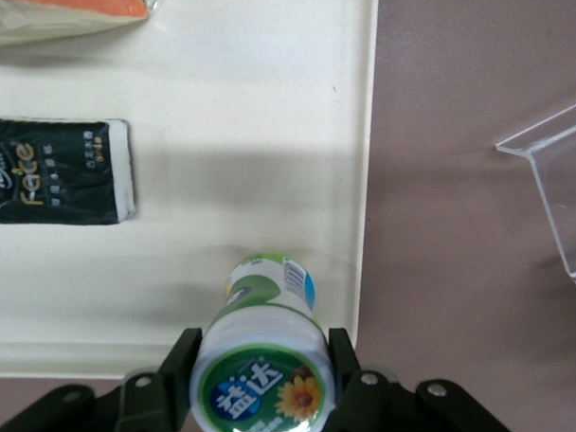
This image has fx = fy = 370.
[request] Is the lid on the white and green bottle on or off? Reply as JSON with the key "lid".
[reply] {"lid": "on"}
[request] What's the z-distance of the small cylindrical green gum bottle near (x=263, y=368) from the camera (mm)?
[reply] ~129 mm.
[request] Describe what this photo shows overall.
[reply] A pale tray sits on a brownish surface, with a dark packet at its left and part of an orange and cream item at the top left. A white and green bottle is at the bottom, and part of a clear plastic container shows on the right.
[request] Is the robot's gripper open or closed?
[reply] The gripper is partly open, with its two black fingers on either side of a bottle.
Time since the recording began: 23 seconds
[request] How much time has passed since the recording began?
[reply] 23 seconds have passed since the recording began.
